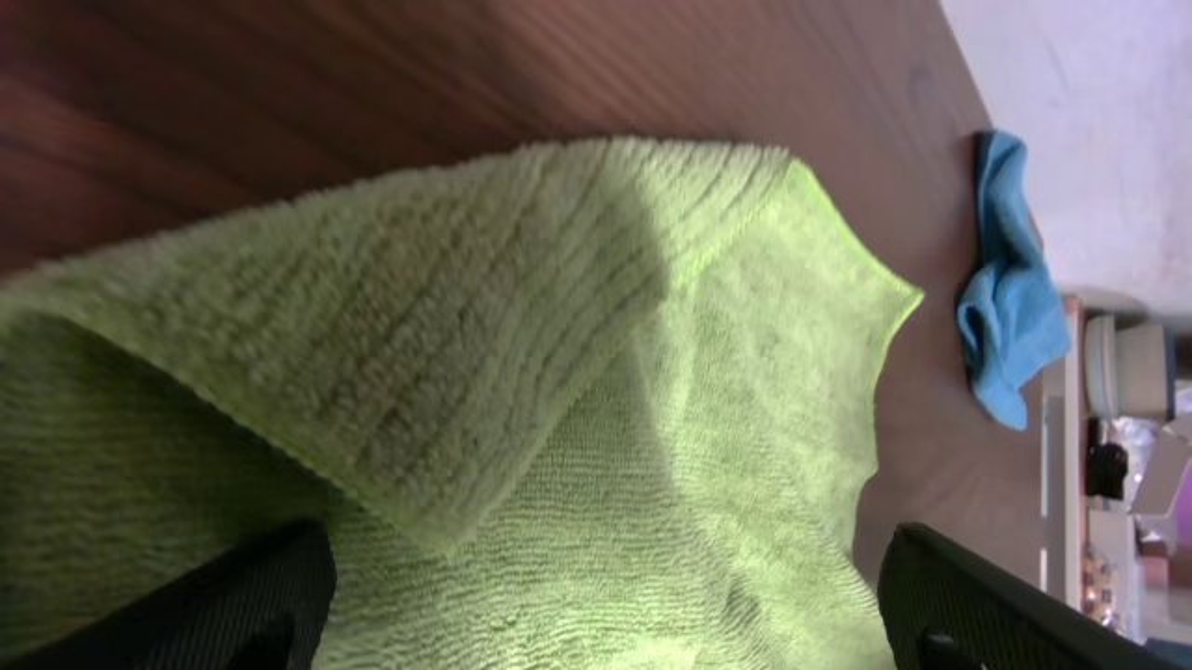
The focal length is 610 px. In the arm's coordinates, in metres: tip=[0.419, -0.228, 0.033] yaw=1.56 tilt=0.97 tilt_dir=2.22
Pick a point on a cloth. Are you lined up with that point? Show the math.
Cloth: at (514, 361)
Going straight down, the gripper lands at: (485, 521)
Gap right in the picture ≈ 0.005 m
Gap up in the picture ≈ 0.030 m
Picture right, in the arm's axes = (cos(yaw), sin(yaw)) = (cos(1.56), sin(1.56)) = (0.011, 1.000)
Picture up, in the arm's axes = (-sin(yaw), cos(yaw)) = (-1.000, 0.011)
Move = gap right × picture right + gap up × picture up = 0.005 × (0.011, 1.000) + 0.030 × (-1.000, 0.011) = (-0.030, 0.005) m
New position = tip + move = (0.419, -0.228) + (-0.030, 0.005) = (0.389, -0.223) m
Distance to move = √((-0.030)² + 0.005²) = 0.030 m
Lined up (within 0.02 m)? 0.030 ≥ 0.02, so no
